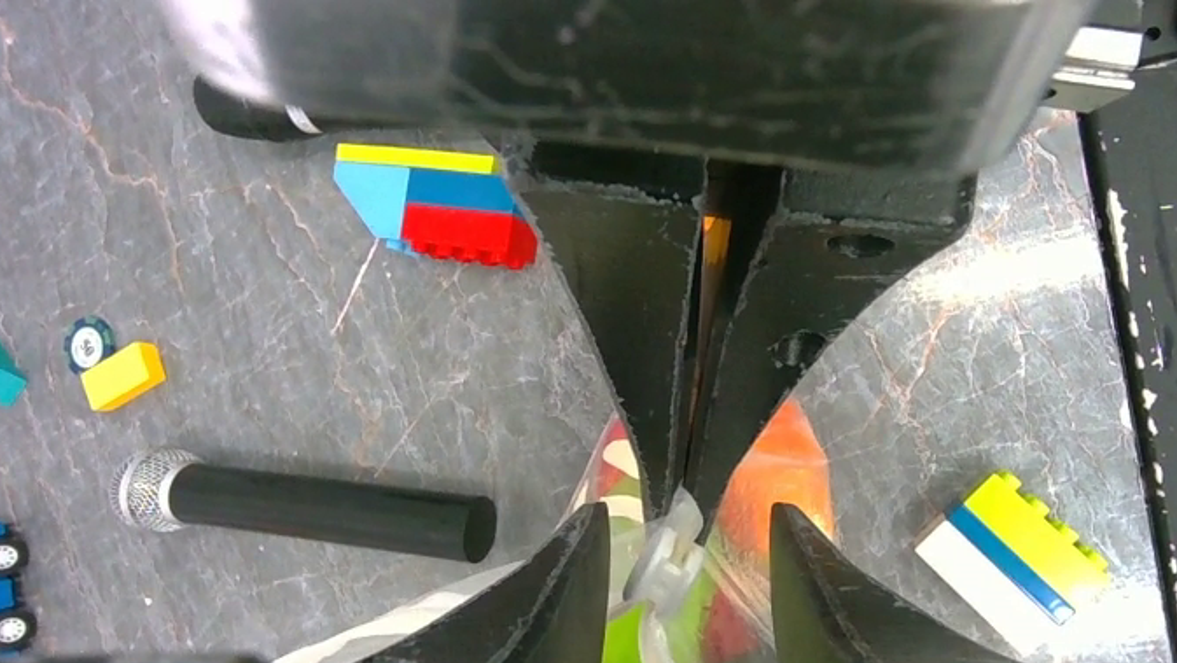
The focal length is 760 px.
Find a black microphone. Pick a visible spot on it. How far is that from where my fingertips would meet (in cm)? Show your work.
Where the fingertips would meet: at (689, 517), depth ≈ 14.9 cm
Black microphone: at (175, 490), depth ≈ 42.0 cm
Forward = object depth - fingertip depth = 42.0 - 14.9 = 27.1 cm
Right of the fingertips ≈ -29.2 cm
Down from the fingertips ≈ 2.0 cm
Straight-line distance = √(forward² + right² + down²) = √(27.1² + (-29.2)² + 2.0²) = 39.9 cm
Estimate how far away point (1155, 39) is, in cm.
33.1
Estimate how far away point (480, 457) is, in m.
0.418
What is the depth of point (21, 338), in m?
0.506
